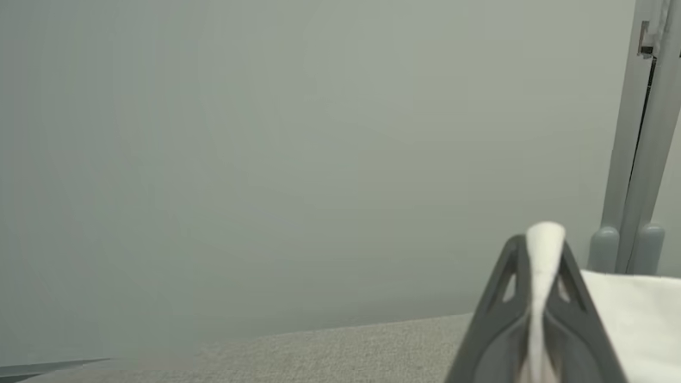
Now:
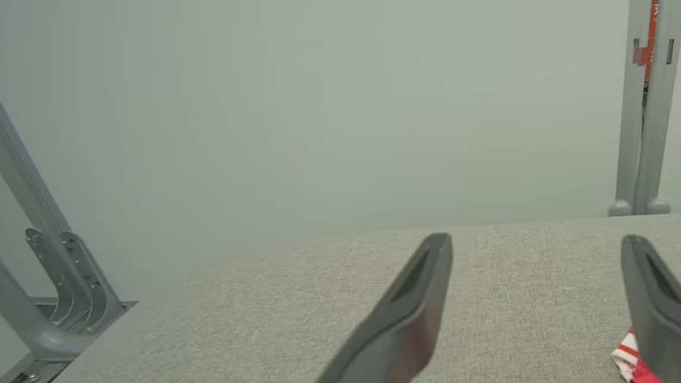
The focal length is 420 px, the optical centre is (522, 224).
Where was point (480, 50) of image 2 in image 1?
[431, 25]
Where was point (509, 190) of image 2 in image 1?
[468, 214]
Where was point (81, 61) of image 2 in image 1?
out of view
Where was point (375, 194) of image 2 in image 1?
[281, 221]
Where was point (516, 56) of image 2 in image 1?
[484, 36]
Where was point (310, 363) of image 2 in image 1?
out of view
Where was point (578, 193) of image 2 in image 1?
[556, 216]
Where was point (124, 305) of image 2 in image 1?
out of view
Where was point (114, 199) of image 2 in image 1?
out of view
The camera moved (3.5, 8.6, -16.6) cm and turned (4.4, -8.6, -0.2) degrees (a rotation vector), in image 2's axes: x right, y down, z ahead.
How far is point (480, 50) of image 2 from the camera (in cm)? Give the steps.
Same point in image 1: (431, 25)
Lens distortion: small
Without the rotation = (431, 25) rotated by (-4.4, 8.6, 0.2) degrees = (498, 67)
Disparity in x = 498 - 480 = 18 px
Pixels from centre = 498 - 522 = -24 px
Depth = (focal length * move right - pixels from centre * move ahead) / disparity = (420 * 3.5 - (-24) * (-16.6)) / 18 = (1470 - 398.4) / 18 = 1071.6 / 18 = 59.5 cm
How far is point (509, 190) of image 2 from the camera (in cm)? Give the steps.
Same point in image 1: (468, 214)
Lens distortion: small
Without the rotation = (468, 214) rotated by (-4.4, 8.6, 0.2) degrees = (531, 246)
Disparity in y = 246 - 190 = 56 px
Pixels from centre = 246 - 224 = 22 px
Depth = (focal length * move down - pixels from centre * move ahead) / disparity = (420 * 8.6 - 22 * (-16.6)) / 56 = (3612 - (-365.2)) / 56 = 3977.2 / 56 = 71.0 cm
